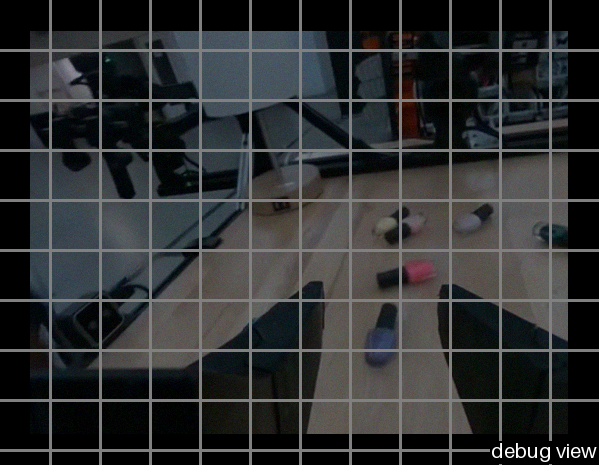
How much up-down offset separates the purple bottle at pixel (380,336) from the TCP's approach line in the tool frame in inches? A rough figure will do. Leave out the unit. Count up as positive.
-5
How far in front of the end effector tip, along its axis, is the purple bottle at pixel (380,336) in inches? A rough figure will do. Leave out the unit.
6
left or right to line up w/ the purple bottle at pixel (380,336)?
right
